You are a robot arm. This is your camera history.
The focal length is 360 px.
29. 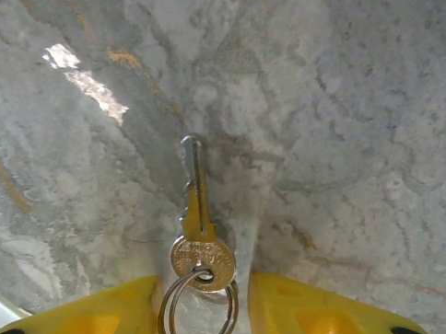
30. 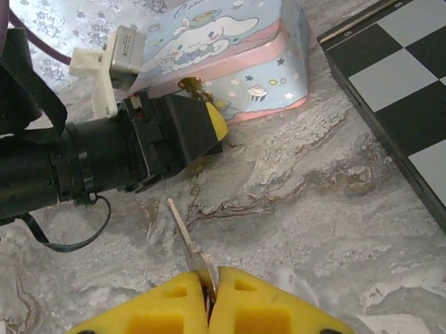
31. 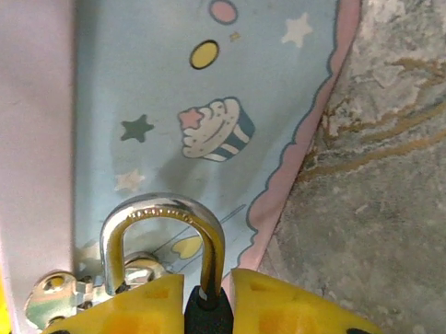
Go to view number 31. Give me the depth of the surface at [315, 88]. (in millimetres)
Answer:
I'd say 83 mm.
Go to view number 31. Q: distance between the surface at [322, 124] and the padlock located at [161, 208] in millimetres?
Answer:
approx 47 mm
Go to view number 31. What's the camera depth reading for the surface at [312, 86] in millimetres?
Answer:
About 82 mm from the camera.
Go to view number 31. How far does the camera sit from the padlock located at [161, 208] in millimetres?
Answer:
Looks like 72 mm.
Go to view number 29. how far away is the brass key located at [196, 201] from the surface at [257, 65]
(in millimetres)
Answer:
They're about 33 mm apart.
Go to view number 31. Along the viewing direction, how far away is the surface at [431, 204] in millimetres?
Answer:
Around 69 mm.
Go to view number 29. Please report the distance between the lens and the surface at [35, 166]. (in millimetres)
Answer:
Depth: 81 mm.
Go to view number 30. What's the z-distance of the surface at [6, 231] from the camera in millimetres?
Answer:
Estimated at 456 mm.
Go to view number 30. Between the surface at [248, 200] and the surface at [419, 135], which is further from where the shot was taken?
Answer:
The farther one is the surface at [248, 200].
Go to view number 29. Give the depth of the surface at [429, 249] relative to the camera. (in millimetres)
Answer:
The depth is 89 mm.
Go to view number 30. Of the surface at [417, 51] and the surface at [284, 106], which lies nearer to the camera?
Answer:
The closer one is the surface at [417, 51].
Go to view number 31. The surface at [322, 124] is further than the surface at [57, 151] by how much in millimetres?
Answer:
32 mm.
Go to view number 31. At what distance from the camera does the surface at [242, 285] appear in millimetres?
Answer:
The camera is 83 mm from the surface at [242, 285].
